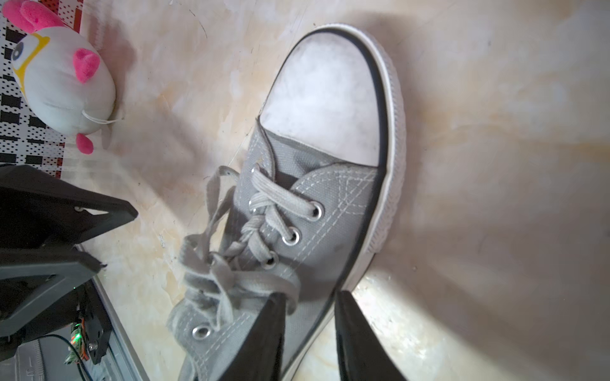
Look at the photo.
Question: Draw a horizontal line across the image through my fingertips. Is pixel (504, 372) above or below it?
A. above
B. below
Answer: B

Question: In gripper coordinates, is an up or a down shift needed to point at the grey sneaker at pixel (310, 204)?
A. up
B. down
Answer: A

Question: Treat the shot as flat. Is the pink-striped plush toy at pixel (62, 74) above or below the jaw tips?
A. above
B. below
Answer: A

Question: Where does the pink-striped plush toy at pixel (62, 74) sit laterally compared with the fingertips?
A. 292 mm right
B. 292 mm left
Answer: B

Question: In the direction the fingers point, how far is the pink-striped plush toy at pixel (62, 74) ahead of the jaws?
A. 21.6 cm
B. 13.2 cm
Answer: A

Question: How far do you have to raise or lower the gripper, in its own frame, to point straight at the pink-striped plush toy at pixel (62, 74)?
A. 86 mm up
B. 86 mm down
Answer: A

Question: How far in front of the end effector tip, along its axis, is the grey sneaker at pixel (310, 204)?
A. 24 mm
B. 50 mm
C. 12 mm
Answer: A

